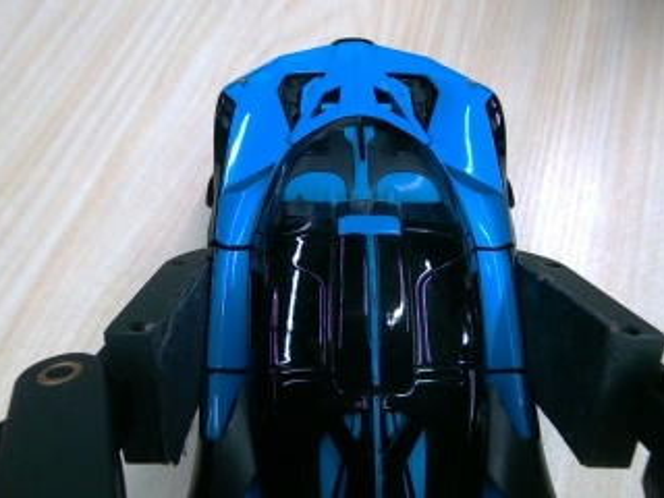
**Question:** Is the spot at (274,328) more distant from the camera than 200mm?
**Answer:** nope

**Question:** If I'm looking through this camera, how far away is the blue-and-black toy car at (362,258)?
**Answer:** about 78mm

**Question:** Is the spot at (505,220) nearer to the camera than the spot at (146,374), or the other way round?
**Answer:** the spot at (146,374)

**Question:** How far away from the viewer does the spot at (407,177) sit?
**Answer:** about 88mm

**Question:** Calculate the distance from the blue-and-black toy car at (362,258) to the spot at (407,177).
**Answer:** about 21mm

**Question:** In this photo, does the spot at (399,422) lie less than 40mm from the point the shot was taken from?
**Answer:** nope

